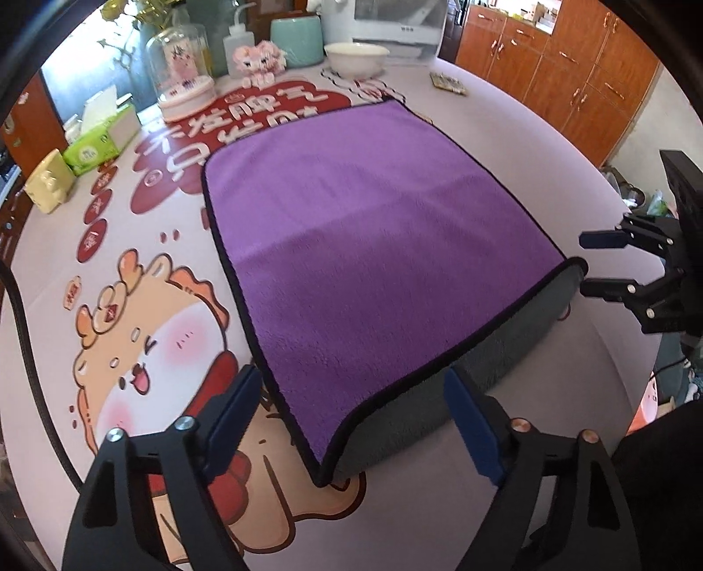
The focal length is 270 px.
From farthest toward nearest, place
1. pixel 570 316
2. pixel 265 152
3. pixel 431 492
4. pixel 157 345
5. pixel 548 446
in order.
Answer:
pixel 265 152 → pixel 570 316 → pixel 157 345 → pixel 431 492 → pixel 548 446

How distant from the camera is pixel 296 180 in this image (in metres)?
0.228

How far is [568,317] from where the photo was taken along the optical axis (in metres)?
0.189

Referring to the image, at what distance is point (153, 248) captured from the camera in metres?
0.195

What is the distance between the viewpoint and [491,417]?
7.4 cm

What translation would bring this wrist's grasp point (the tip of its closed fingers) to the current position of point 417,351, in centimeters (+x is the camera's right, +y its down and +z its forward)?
(4.3, 0.0, 3.7)

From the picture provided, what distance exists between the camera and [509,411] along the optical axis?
0.508ft

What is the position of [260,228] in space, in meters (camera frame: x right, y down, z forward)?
(-0.071, -0.055, 0.203)

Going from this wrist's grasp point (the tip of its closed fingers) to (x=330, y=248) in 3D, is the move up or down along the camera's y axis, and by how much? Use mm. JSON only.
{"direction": "up", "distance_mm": 71}

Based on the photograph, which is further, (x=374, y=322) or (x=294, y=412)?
(x=374, y=322)

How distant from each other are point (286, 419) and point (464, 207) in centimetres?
22.9

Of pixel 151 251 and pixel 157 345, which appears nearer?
pixel 157 345

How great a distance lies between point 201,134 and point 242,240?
22.6 centimetres

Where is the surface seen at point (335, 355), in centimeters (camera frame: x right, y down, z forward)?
(-0.9, 3.5, 16.3)

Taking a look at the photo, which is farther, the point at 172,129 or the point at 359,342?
the point at 172,129

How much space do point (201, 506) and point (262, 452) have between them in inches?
4.40

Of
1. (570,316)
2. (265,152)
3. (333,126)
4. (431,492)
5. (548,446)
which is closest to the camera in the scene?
(548,446)

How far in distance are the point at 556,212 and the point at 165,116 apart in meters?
0.592

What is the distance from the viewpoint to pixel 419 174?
0.242 m

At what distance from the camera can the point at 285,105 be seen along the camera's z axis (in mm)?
309

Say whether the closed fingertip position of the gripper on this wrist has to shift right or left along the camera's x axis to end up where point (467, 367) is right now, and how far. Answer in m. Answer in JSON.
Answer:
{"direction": "right", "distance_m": 0.074}

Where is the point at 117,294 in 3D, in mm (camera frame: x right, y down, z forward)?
(-206, -3, 174)

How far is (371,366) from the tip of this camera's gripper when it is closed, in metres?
0.035

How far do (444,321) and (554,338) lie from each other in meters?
0.111

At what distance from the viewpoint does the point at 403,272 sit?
192mm

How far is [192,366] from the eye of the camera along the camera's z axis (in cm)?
15.7

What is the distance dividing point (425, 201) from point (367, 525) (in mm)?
255
